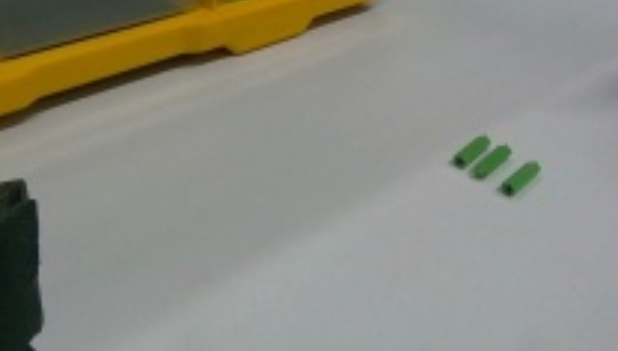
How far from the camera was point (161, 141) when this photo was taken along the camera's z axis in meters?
0.27

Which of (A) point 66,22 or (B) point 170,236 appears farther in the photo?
(A) point 66,22

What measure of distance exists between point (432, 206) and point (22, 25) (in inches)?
7.26

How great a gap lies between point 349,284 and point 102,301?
7.9 centimetres

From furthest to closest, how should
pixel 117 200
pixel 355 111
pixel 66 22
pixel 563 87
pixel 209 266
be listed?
pixel 563 87 → pixel 355 111 → pixel 66 22 → pixel 117 200 → pixel 209 266

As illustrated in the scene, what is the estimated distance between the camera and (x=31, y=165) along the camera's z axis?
0.25 meters

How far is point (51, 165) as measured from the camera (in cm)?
25.0

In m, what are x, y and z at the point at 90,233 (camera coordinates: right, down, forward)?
(-0.076, 0.020, 0.221)

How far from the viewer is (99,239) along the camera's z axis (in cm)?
21.9

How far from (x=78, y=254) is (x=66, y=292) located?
18mm

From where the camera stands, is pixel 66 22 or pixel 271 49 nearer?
pixel 66 22

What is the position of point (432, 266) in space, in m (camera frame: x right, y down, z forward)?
(0.043, 0.032, 0.225)

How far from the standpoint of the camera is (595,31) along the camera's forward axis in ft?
1.39

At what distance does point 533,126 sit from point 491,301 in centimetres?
12.9

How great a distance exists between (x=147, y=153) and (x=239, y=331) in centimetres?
10.1

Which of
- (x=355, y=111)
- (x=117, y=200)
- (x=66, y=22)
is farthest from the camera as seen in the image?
(x=355, y=111)

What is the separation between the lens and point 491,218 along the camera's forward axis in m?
0.25

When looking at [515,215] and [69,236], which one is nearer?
[69,236]

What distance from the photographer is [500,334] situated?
203 millimetres

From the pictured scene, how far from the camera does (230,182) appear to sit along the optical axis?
25.3 centimetres

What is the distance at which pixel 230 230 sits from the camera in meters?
0.23

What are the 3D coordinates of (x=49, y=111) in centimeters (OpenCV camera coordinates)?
(-11.5, -2.8, 28.1)

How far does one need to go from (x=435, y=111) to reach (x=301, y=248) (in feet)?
0.41
